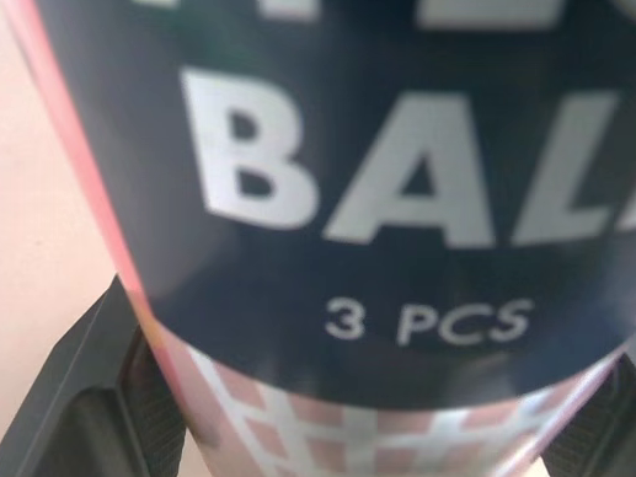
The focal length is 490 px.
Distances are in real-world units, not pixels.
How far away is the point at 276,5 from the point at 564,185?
0.04 metres

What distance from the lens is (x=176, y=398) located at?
71 mm

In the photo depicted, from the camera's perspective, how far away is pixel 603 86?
4.9 cm

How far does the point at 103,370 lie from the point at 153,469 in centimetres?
1.9

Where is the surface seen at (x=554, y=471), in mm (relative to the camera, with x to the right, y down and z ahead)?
(37, 36, 78)

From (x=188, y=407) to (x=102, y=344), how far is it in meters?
0.01

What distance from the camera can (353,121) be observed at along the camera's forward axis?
0.05 metres

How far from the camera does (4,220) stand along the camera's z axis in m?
0.12

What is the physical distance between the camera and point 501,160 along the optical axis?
5.3 centimetres

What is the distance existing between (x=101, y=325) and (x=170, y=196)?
0.02 meters

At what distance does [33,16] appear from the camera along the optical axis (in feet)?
0.19

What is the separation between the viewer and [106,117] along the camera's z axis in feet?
0.20

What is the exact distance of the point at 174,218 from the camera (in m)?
0.07

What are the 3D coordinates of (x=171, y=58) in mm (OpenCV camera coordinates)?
(-16, -20, 52)

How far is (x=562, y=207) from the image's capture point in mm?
57

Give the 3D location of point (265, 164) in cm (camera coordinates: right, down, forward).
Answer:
(-0.6, -0.9, 5.6)
